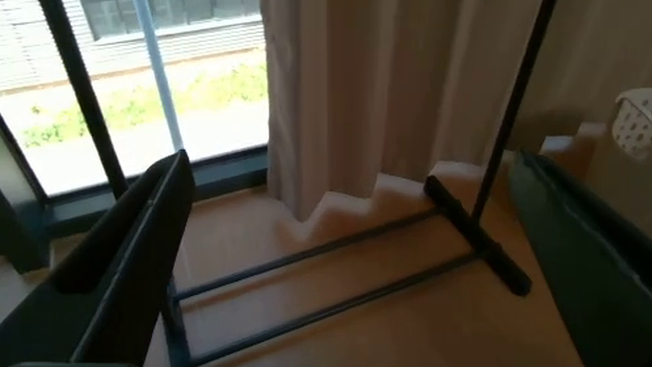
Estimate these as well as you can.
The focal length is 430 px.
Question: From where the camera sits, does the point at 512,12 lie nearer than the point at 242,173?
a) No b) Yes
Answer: b

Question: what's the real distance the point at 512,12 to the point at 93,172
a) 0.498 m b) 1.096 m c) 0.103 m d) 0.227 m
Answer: b

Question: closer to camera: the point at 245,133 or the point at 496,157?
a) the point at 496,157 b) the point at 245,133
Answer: a

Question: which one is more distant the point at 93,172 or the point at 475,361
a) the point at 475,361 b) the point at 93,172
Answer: b

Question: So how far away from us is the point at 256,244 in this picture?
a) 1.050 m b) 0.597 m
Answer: a

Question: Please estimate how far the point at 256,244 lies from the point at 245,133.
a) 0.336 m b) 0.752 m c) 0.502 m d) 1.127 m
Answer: a

